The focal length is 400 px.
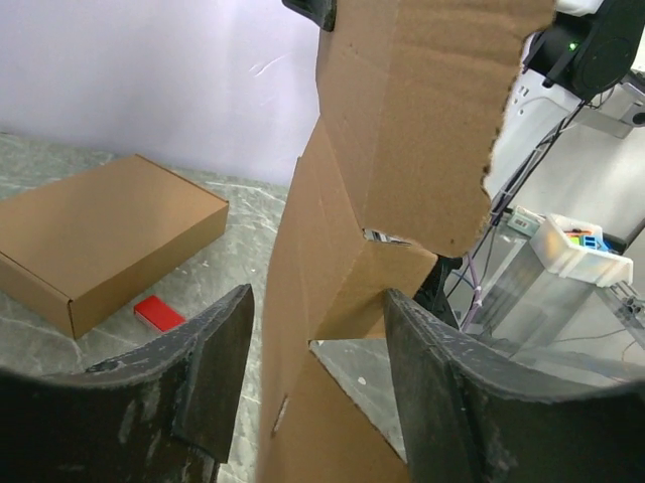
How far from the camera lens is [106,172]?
0.555 meters

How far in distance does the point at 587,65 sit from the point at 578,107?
0.051m

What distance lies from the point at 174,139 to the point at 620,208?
1.152 meters

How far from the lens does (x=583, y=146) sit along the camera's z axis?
95.9cm

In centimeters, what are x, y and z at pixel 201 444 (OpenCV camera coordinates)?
(-3.0, 4.9, 9.6)

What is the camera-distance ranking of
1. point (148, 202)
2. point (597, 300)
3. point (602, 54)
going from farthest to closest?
point (597, 300), point (148, 202), point (602, 54)

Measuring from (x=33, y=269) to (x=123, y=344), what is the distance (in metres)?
0.118

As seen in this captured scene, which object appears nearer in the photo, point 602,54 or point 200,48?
point 602,54

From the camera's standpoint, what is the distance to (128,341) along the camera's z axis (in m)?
0.432

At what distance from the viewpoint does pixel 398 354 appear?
5.10 inches

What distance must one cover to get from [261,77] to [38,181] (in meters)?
0.395

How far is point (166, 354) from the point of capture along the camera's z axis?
0.285 ft

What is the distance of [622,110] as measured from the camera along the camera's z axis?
77.0 centimetres

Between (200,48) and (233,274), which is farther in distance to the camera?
(200,48)

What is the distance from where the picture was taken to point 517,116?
458 millimetres

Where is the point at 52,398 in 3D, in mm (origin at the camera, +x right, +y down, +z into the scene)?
(-33, 19, 47)

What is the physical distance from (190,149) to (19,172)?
0.908 feet

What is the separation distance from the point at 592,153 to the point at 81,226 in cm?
110.6

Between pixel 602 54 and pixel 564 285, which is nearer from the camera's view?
pixel 602 54

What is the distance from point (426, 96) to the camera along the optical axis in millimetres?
112

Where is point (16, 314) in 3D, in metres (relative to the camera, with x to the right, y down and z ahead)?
(-0.329, 0.076, 0.421)

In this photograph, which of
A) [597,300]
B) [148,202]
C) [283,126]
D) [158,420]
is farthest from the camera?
[597,300]

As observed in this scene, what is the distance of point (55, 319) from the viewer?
410 millimetres
